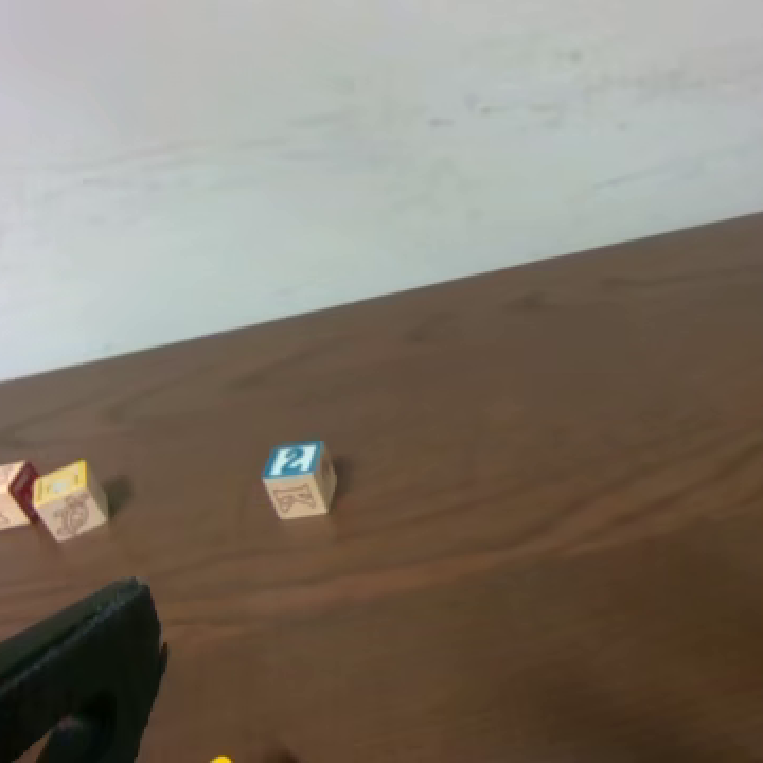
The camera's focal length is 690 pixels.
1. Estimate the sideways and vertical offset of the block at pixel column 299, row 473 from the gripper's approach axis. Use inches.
3.9 inches left, then 5.0 inches down
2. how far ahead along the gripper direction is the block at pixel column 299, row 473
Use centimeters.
24.1 centimeters
